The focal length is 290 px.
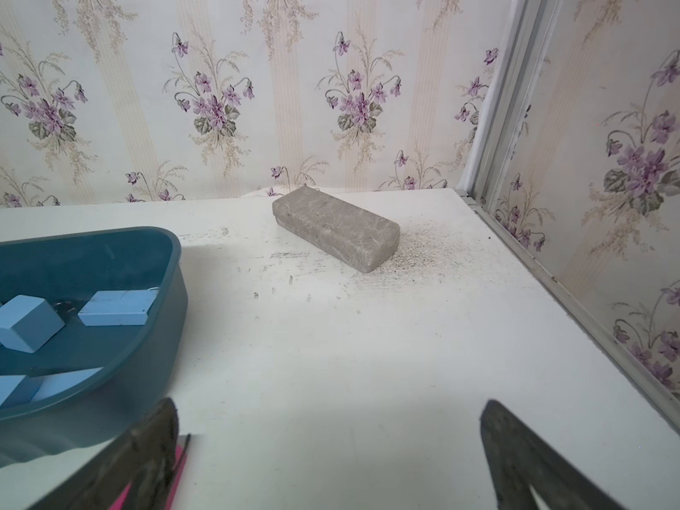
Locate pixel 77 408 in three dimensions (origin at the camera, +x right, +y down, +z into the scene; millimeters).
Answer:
(-148, 81, 157)

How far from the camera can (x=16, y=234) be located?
1.213 feet

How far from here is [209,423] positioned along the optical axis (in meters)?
0.196

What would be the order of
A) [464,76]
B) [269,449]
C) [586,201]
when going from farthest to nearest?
1. [464,76]
2. [586,201]
3. [269,449]

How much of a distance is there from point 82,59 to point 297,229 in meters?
0.368

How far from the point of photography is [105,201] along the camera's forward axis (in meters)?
0.477

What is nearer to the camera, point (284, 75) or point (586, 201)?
point (586, 201)

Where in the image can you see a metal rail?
(582,318)

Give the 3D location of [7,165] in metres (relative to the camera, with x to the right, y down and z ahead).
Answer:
(-0.520, -0.131, 0.428)

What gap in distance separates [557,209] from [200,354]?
44.5 centimetres

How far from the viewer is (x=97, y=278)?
0.284 metres

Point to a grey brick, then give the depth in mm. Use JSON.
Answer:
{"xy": [335, 230], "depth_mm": 326}

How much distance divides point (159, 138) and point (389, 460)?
502 mm

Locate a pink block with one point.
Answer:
[177,481]

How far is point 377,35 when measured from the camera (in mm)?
405

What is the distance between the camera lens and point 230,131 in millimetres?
450

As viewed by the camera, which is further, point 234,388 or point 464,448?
point 234,388

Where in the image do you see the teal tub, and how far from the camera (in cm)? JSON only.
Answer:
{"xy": [52, 432], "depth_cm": 16.5}

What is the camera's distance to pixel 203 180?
483 millimetres

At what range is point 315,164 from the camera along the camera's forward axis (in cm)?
49.7

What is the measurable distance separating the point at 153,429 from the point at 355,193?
44.1cm
